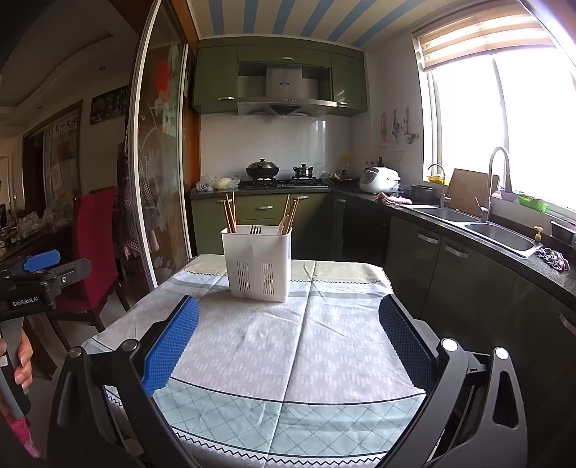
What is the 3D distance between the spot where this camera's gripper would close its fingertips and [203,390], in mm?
251

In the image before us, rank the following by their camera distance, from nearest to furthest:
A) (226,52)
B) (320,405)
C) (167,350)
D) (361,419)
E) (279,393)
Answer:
(167,350)
(361,419)
(320,405)
(279,393)
(226,52)

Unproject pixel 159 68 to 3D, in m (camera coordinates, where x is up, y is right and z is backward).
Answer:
(0.985, -0.735, -0.844)

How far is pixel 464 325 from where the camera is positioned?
62.1 centimetres

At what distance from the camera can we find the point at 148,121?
2.887 feet

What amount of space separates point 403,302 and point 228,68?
2.340 metres

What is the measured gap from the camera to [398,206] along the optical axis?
114.9cm

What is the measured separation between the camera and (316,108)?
6.317ft

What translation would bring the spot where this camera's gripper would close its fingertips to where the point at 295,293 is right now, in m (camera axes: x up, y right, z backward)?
(-0.094, 0.022, -0.384)

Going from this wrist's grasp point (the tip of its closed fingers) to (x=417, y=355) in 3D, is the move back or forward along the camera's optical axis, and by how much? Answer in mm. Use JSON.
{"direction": "back", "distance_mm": 62}

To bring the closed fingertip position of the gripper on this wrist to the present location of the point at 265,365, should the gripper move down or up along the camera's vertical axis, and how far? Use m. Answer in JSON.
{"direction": "down", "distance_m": 0.164}

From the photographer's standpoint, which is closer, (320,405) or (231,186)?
(320,405)

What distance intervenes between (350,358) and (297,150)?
91.38 inches

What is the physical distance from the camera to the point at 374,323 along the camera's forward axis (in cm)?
39.1

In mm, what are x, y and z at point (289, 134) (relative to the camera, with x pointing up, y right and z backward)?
(1138, 42, -2255)

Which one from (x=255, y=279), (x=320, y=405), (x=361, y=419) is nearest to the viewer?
(x=361, y=419)

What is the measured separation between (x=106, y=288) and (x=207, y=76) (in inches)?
75.98

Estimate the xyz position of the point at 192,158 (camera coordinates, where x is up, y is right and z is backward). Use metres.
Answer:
(0.791, -0.929, -1.974)

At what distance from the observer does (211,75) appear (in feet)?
5.169

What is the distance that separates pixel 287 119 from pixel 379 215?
1599 millimetres

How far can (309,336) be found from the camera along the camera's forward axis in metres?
0.370

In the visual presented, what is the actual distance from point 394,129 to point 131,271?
2.899 meters

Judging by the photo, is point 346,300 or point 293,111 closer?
point 346,300

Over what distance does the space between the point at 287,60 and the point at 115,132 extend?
2104 mm

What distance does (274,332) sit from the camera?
1.261 ft

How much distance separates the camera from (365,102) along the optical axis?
190.4 cm
